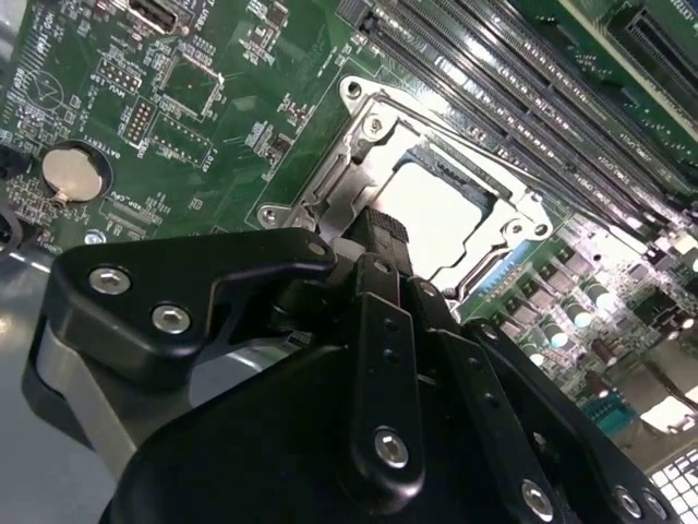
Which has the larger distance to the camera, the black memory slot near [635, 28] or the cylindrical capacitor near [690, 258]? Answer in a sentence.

Comparing the black memory slot near [635, 28] with the cylindrical capacitor near [690, 258], the object at greater depth is the cylindrical capacitor.

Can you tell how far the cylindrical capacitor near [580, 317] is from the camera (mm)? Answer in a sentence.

In camera coordinates, the cylindrical capacitor near [580, 317] has a depth of 192 millimetres.

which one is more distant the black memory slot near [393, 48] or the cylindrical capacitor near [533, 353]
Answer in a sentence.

For the black memory slot near [393, 48] versus the cylindrical capacitor near [533, 353], the deeper object is the cylindrical capacitor.

